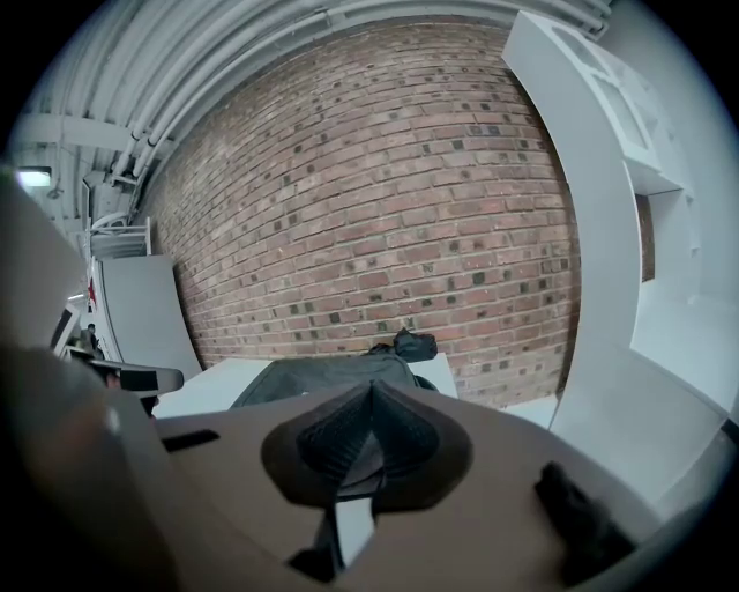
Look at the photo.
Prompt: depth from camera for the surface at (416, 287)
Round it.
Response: Roughly 59 centimeters from the viewpoint.

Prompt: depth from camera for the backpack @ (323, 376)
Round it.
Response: Roughly 38 centimeters from the viewpoint.

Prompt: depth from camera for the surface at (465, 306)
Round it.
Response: Roughly 57 centimeters from the viewpoint.

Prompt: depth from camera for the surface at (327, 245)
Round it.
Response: Roughly 61 centimeters from the viewpoint.

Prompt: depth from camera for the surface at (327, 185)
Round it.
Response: Roughly 57 centimeters from the viewpoint.

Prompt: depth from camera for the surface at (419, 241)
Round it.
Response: Roughly 55 centimeters from the viewpoint.

